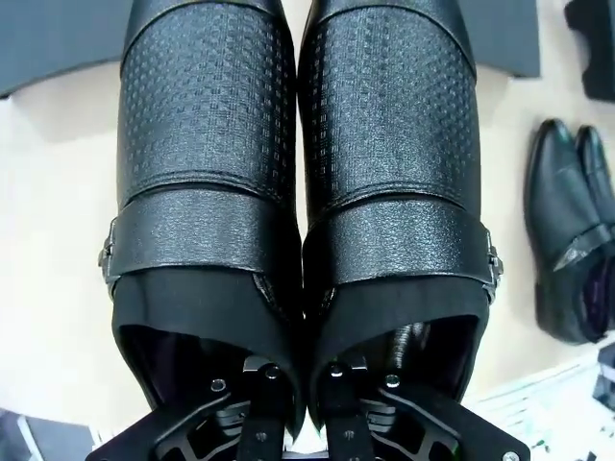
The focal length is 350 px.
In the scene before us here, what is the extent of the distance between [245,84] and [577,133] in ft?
1.608

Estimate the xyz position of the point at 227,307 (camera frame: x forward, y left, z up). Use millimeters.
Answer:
(90, 21, -19)

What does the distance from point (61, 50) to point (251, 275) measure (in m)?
0.294

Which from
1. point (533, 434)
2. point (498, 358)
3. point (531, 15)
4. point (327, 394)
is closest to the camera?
point (327, 394)

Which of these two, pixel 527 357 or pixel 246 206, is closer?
pixel 246 206

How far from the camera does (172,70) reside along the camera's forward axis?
3.92 inches

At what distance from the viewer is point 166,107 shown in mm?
99

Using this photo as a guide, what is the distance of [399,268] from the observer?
0.308 feet

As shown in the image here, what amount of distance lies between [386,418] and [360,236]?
5.7cm

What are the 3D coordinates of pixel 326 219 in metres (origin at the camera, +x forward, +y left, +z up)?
(0.109, -0.006, 0.005)

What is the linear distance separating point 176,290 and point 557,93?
0.513m

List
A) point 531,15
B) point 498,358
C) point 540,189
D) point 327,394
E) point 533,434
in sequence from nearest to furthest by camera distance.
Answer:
point 327,394
point 531,15
point 540,189
point 498,358
point 533,434

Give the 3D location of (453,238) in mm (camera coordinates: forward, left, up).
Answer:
(98, -44, -1)

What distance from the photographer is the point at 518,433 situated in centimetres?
54.6

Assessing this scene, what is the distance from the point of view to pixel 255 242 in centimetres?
9.8

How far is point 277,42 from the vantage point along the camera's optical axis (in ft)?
0.362

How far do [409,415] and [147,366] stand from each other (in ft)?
0.287

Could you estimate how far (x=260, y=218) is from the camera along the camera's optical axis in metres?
0.100

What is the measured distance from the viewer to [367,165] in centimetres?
10.3

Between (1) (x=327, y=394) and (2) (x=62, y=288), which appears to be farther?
(2) (x=62, y=288)

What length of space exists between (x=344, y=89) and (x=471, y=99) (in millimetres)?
49

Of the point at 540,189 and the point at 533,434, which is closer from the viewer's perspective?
the point at 540,189

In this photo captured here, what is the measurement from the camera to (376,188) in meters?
0.101
